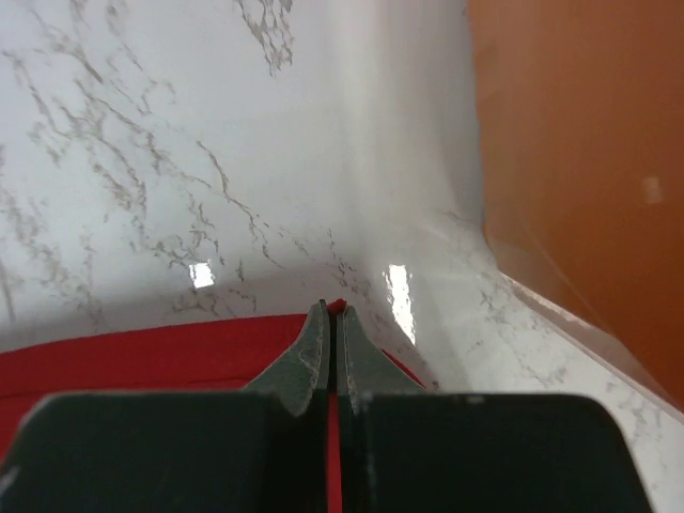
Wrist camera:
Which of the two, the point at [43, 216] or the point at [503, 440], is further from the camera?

The point at [43, 216] is farther.

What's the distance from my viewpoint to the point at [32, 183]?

Somewhere near 194 mm.

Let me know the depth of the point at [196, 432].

Close to 32 mm.

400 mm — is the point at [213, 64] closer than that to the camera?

Yes.

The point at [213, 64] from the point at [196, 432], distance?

Straight line: 189 mm.

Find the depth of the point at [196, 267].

Maybe 201 mm.

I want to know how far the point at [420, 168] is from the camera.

Approximately 194 mm.

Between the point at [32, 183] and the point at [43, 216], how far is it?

roughly 16 mm

